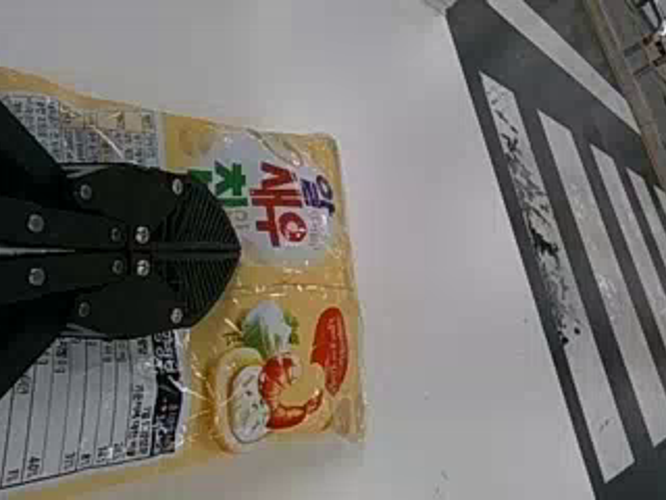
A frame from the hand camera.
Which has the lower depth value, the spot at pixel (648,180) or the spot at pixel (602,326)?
the spot at pixel (602,326)

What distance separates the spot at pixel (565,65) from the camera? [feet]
13 ft

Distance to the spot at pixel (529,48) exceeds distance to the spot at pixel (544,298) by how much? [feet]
4 ft

